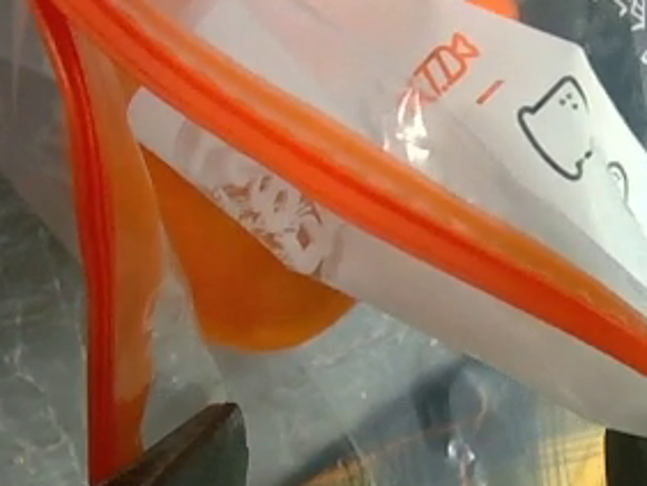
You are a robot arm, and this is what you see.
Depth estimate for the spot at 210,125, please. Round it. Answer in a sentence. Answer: The camera's distance to the spot at 210,125 comes out to 11 centimeters.
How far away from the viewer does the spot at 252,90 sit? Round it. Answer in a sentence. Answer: As far as I can tell, the spot at 252,90 is 11 centimeters from the camera.
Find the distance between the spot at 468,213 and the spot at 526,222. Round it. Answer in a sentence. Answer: The real-world distance between the spot at 468,213 and the spot at 526,222 is approximately 1 centimeter.
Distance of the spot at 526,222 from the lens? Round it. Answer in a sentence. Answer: The camera's distance to the spot at 526,222 comes out to 12 centimeters.
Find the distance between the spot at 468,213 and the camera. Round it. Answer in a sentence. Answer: The spot at 468,213 sits 11 centimeters from the camera.
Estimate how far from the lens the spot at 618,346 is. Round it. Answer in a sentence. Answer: The camera is separated from the spot at 618,346 by 11 centimeters.
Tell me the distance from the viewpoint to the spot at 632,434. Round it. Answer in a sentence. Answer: The distance from the camera to the spot at 632,434 is 12 centimeters.
